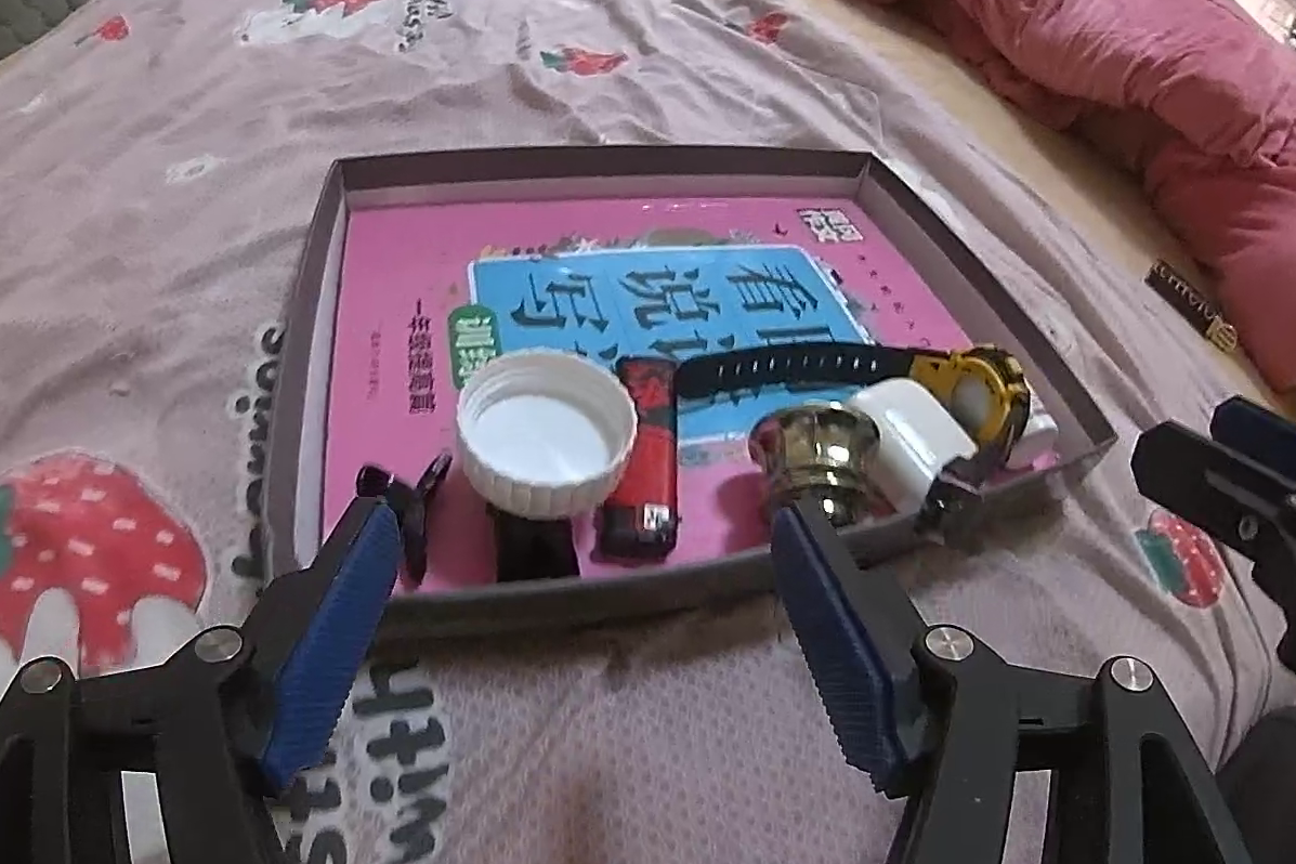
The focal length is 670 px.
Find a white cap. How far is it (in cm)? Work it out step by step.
Location: (542, 431)
Edges: (456, 435), (636, 435)
Size in pixels = 636 − 456 = 180 px
True size ≈ 5.0 cm
Distance from the camera = focal length × true size / size in pixels = 670 × 5.0 / 180 = 18.6 cm
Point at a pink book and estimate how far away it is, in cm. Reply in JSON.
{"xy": [405, 283], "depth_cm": 28.1}
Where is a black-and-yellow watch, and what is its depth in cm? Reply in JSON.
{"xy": [981, 380], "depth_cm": 22.0}
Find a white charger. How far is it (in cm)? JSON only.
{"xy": [910, 436], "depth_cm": 21.3}
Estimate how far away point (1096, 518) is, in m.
0.222
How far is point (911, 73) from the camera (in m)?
0.667
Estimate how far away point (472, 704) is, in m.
0.161
